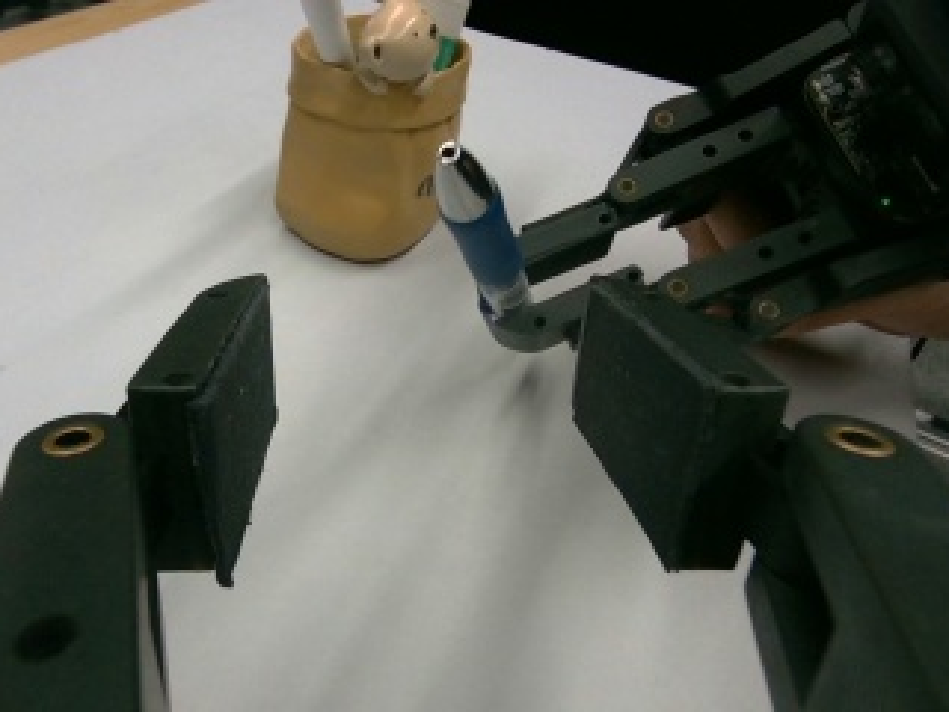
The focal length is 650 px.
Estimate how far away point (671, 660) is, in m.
0.168
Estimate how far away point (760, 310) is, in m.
0.164
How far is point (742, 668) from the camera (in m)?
0.168
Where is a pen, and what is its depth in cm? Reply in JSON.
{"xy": [493, 271], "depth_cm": 15.4}
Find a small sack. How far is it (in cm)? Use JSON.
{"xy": [363, 137], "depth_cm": 24.2}
